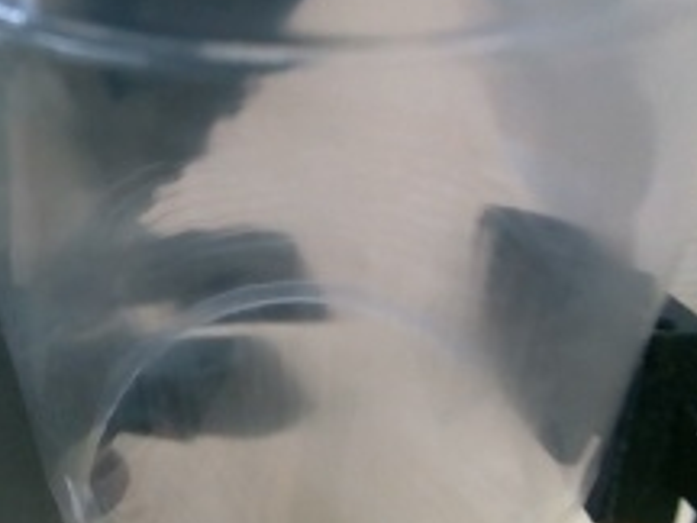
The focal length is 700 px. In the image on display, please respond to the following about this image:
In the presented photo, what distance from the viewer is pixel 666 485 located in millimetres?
88

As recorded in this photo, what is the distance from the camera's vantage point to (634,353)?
0.289 feet

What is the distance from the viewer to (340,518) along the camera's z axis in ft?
0.27

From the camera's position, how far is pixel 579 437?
90 millimetres

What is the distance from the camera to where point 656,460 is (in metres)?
0.09

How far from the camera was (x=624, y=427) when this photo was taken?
87mm

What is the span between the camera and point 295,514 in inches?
3.19
